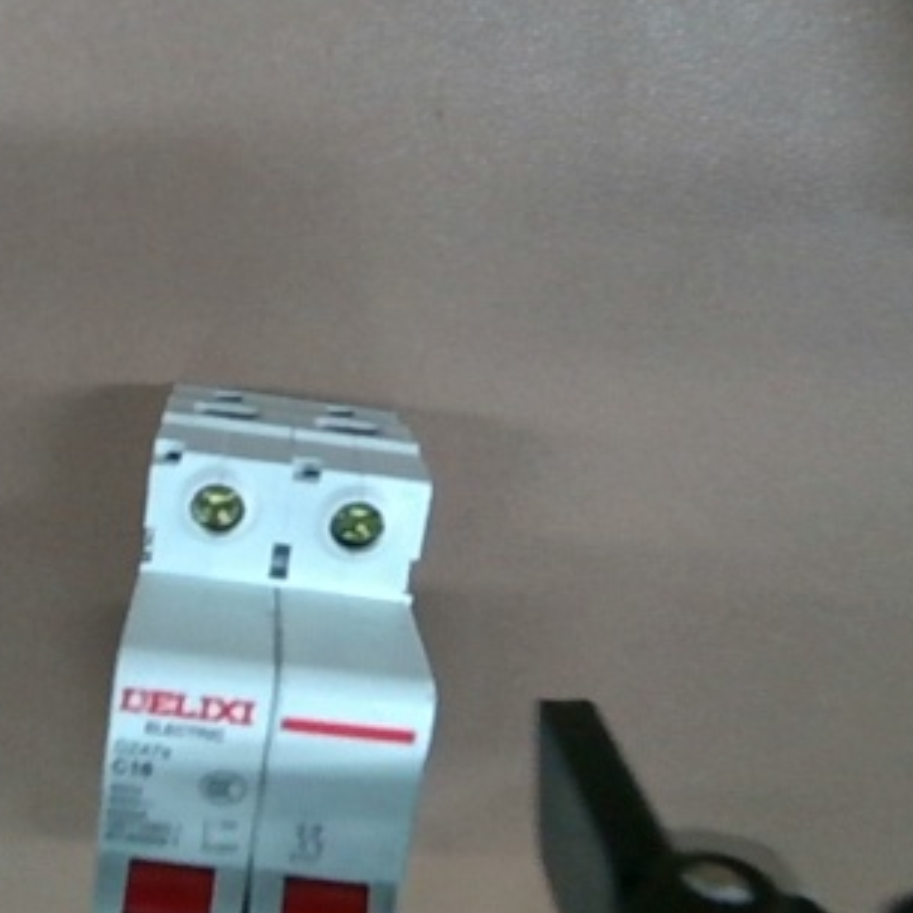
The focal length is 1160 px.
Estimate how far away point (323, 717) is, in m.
0.127
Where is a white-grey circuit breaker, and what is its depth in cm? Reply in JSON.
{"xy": [275, 669], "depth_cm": 12.9}
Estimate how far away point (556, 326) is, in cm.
18.6
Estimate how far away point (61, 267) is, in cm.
18.2
